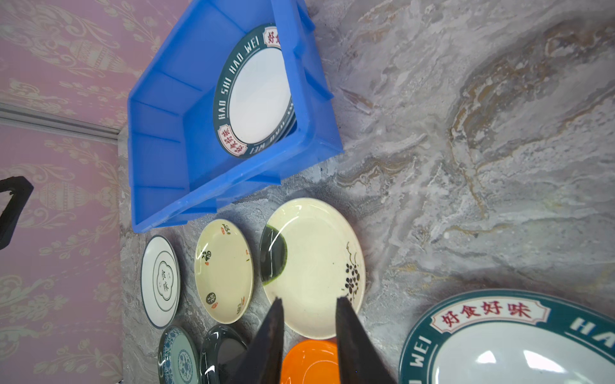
Query: After spinning the image half a turn, is the blue plastic bin @ (x=186, y=178) on the left-hand side?
Result: no
Query: Would shoving the blue plastic bin @ (x=186, y=178) rightward bring it closer to the middle of the picture?
Result: yes
Query: Going by the picture, should the lettered plate @ (x=507, y=336) be shifted right or left to make it more off-centre?
Result: right
